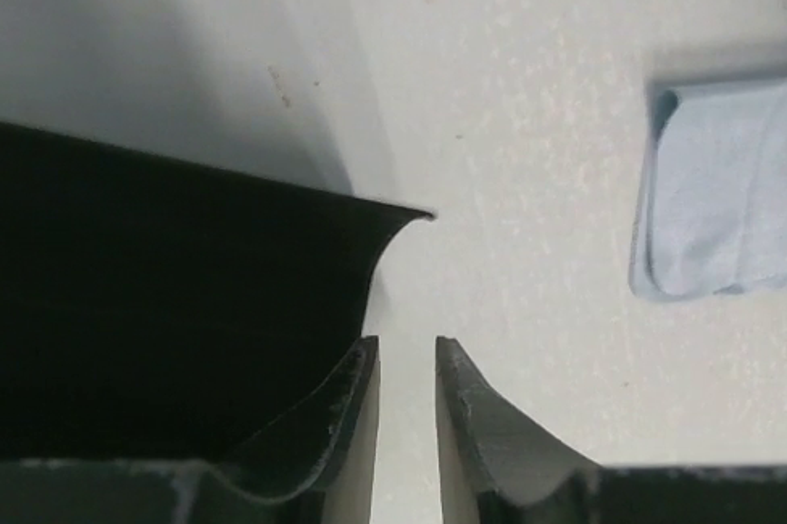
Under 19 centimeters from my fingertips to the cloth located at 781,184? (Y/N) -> Y.
